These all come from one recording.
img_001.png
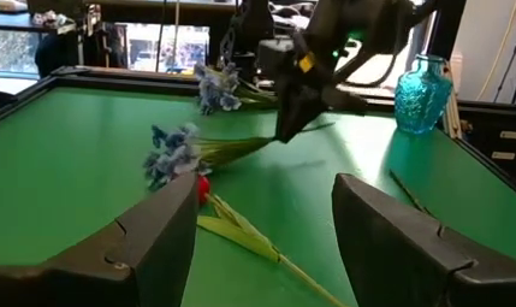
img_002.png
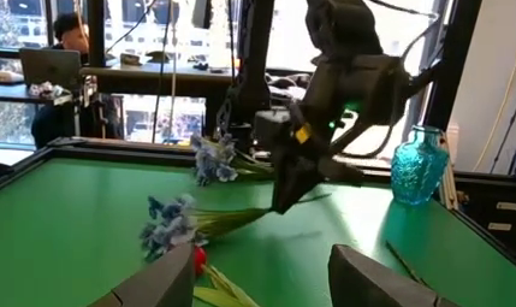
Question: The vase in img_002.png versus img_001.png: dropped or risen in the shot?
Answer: dropped

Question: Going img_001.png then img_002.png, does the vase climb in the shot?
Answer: no

